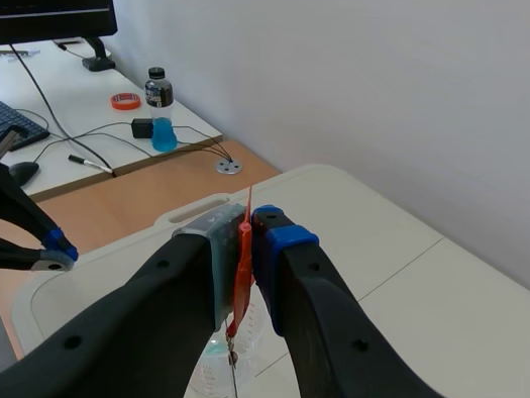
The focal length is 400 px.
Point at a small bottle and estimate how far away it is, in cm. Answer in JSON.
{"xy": [157, 87], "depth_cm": 100.9}
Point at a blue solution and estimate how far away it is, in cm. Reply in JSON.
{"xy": [165, 140], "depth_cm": 112.3}
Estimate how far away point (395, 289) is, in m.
0.526
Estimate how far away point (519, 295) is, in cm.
53.6
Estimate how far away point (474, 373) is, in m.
0.442
